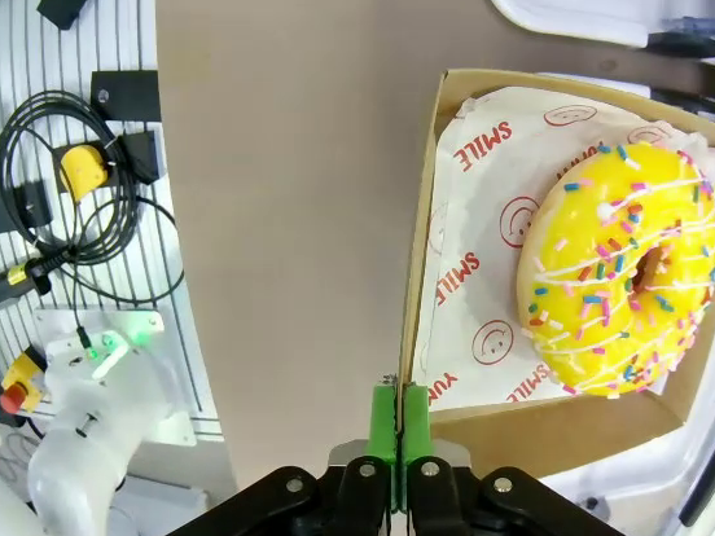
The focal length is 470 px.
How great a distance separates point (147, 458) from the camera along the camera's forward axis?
5.970ft

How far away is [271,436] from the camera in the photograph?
481mm

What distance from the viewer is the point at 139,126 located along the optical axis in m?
0.489

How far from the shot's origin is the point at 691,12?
26.4 centimetres

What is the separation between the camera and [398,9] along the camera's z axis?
312 mm

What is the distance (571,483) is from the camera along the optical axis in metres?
0.476

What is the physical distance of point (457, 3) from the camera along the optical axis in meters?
0.306

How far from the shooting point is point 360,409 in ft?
1.508

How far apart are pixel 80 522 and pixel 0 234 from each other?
0.426m

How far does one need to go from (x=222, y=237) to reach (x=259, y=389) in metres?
0.161

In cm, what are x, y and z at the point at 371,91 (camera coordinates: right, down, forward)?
(0.9, -13.3, 33.8)

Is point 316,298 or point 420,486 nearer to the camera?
point 420,486

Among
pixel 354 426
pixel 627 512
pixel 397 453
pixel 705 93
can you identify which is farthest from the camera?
pixel 627 512

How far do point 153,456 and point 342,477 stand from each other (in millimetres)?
2061

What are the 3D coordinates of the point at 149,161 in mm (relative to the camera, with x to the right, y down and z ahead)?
(-241, -125, 502)

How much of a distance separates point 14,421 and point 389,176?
1318 mm

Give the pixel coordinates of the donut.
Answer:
(623, 272)

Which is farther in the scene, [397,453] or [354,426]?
[354,426]
